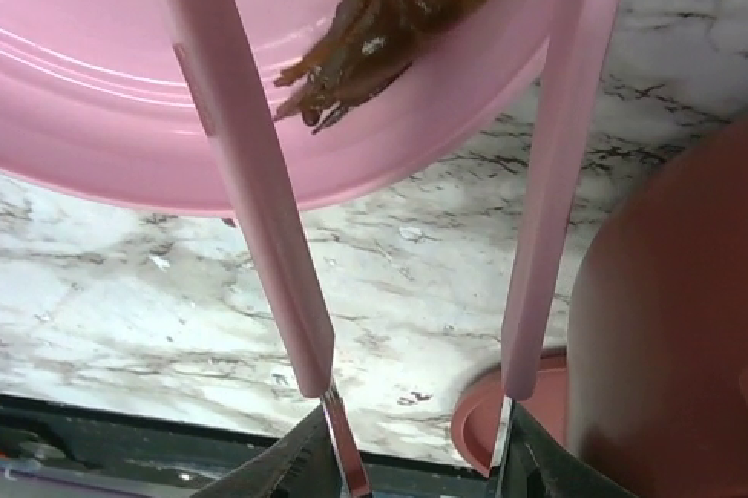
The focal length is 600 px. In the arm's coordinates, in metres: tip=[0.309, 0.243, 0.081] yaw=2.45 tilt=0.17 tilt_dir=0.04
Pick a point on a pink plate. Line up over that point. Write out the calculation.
Pink plate: pixel (72, 100)
Where the gripper would land: (458, 219)
Offset right in the image: about -0.096 m
Offset up in the image: about 0.044 m
Image right, in the arm's axes = (cos(yaw), sin(yaw)) = (cos(2.45), sin(2.45)) = (-0.770, 0.638)
Image up, in the arm's axes = (-sin(yaw), cos(yaw)) = (-0.638, -0.770)
Move = offset right * image right + offset up * image up = -0.096 * (-0.770, 0.638) + 0.044 * (-0.638, -0.770) = (0.046, -0.095) m
Goal = tip + move = (0.309, 0.243) + (0.046, -0.095) = (0.355, 0.148) m
Distance to move = sqrt(0.046^2 + (-0.095)^2) = 0.106 m
Lined up to begin with (within 0.02 m)? 0.106 >= 0.02, so no
